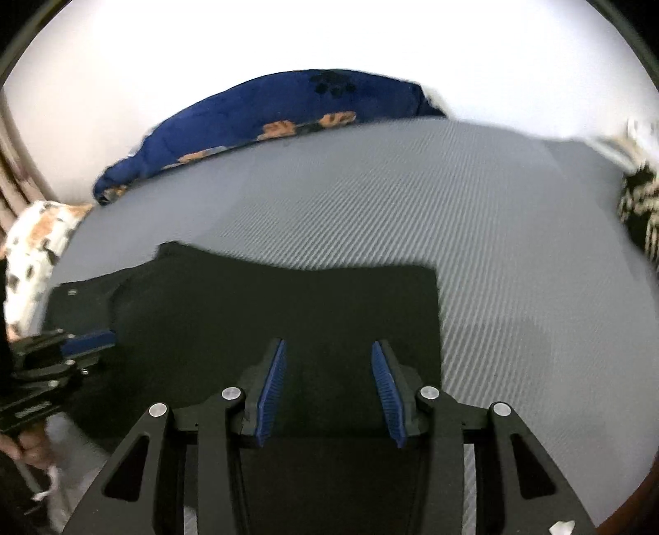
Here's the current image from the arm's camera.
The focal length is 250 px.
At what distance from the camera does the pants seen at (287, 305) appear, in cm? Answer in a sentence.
Measured from the camera, the pants seen at (287, 305) are 18.1 cm away.
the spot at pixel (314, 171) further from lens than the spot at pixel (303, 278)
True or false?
True
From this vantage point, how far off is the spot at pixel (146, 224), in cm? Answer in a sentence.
Measured from the camera, the spot at pixel (146, 224) is 32.9 cm away.
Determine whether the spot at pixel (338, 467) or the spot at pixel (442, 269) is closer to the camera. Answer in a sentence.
Between the spot at pixel (338, 467) and the spot at pixel (442, 269), the one that comes first in depth is the spot at pixel (338, 467).
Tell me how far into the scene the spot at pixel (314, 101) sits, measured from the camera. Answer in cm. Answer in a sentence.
In camera coordinates, the spot at pixel (314, 101) has a depth of 33.0 cm.
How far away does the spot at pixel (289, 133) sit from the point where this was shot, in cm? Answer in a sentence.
The image puts the spot at pixel (289, 133) at a depth of 37.5 cm.
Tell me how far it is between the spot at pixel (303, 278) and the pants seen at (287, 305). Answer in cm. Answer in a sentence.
In the real scene, the spot at pixel (303, 278) and the pants seen at (287, 305) are separated by 2.6 cm, point to point.
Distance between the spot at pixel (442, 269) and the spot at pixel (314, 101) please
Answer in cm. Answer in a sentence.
The 3D distance between the spot at pixel (442, 269) and the spot at pixel (314, 101) comes to 32.6 cm.
